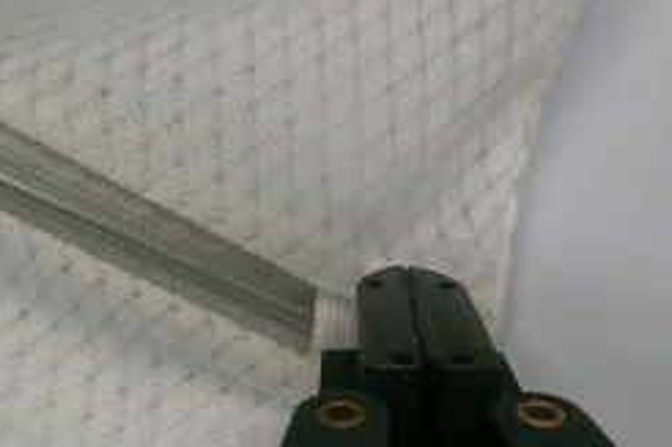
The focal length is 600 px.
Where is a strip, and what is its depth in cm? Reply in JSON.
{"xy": [48, 187], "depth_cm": 10.7}
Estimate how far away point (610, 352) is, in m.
0.111
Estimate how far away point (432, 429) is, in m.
0.074
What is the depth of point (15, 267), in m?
0.106
